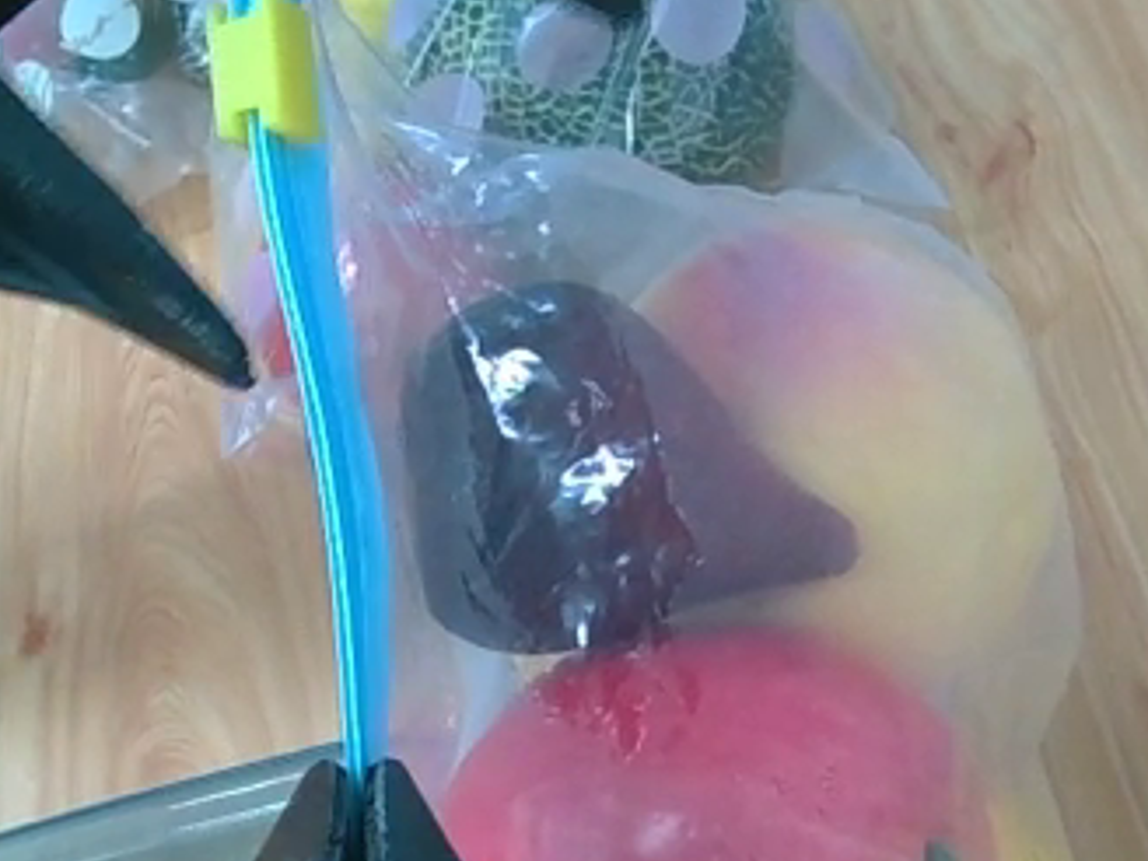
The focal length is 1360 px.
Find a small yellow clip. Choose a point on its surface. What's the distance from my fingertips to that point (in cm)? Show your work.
Where the fingertips would meet: pixel (363, 806), depth ≈ 14.9 cm
Small yellow clip: pixel (260, 50), depth ≈ 13.3 cm
Ahead = object depth - fingertip depth = 13.3 - 14.9 = -1.6 cm
Right of the fingertips ≈ -1.0 cm
Down from the fingertips ≈ -7.6 cm
Distance = √(ahead² + right² + down²) = √((-1.6)² + (-1.0)² + (-7.6)²) = 7.8 cm
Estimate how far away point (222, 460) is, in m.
0.478
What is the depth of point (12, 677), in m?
0.479
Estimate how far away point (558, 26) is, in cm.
34.0
